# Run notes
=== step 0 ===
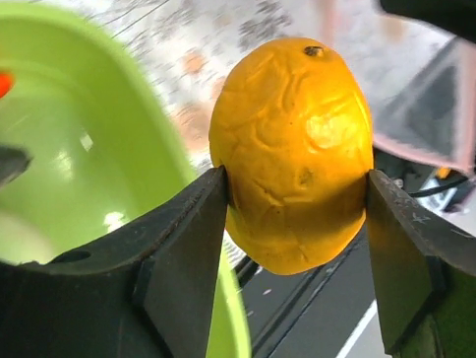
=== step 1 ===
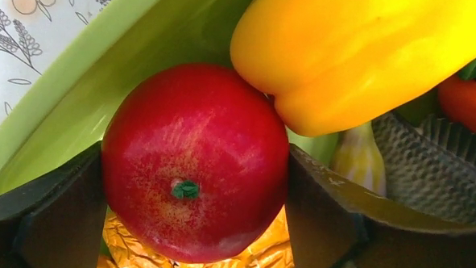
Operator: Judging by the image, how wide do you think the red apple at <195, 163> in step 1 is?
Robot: Probably around 0.066 meters.
